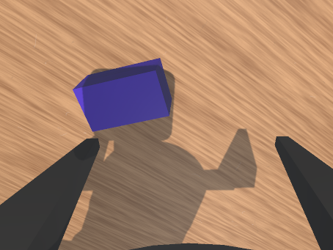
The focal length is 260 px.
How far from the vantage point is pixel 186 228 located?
0.225 meters

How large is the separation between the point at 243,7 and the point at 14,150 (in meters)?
0.180

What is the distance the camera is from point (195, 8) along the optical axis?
5.44 inches

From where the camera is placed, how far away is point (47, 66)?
0.531ft

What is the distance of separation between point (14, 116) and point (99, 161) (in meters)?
0.063

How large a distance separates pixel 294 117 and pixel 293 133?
0.042 feet

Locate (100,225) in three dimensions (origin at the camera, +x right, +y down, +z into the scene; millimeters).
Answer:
(-55, 85, 230)

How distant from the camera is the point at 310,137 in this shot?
172 millimetres

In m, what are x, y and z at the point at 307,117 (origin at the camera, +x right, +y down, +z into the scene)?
(0.091, -0.005, 0.165)

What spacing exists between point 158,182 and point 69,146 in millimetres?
69

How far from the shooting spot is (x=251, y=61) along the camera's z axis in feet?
0.491

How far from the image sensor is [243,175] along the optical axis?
19.2 cm

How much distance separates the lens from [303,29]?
0.139 metres

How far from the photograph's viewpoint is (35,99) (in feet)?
0.571

